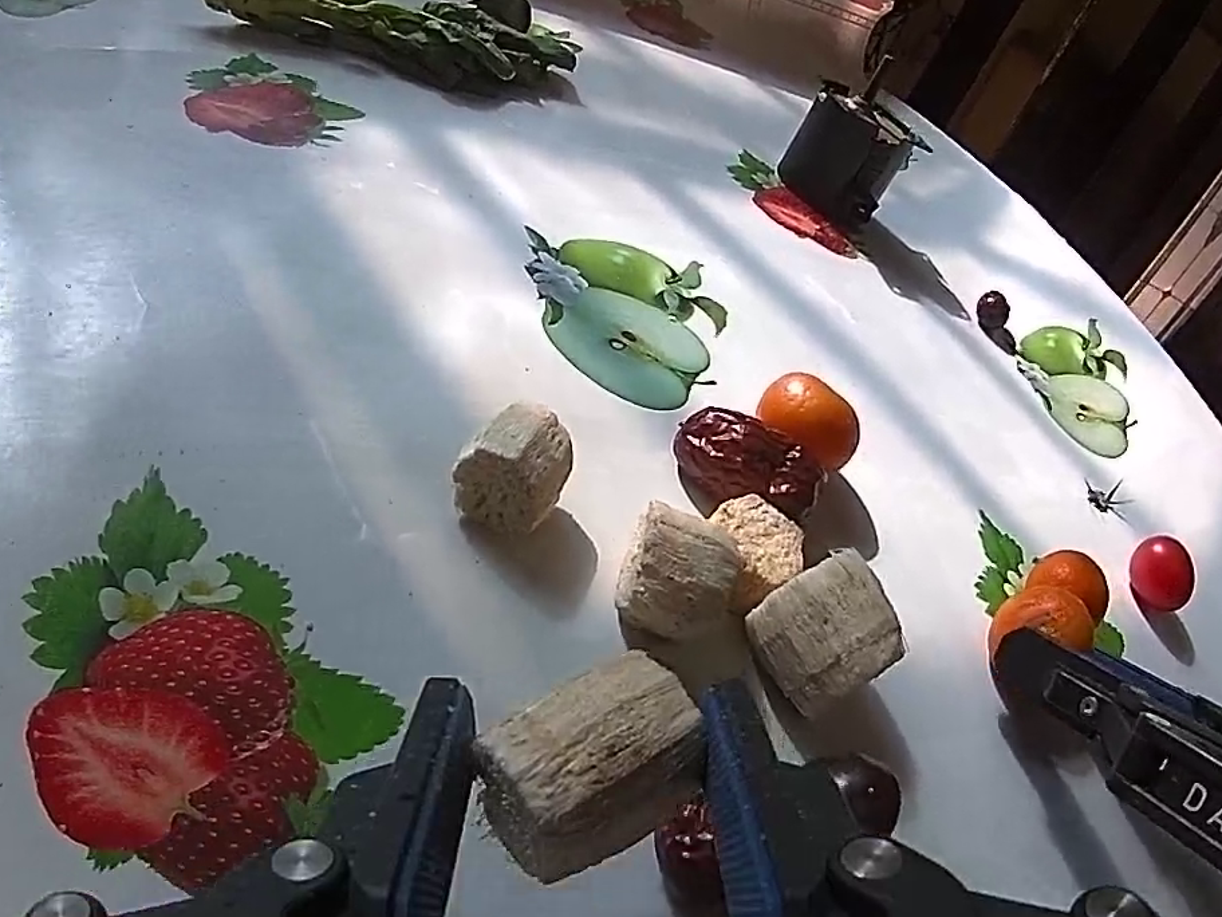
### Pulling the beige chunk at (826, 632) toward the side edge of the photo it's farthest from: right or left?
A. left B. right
A

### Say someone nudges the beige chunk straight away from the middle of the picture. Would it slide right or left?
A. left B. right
B

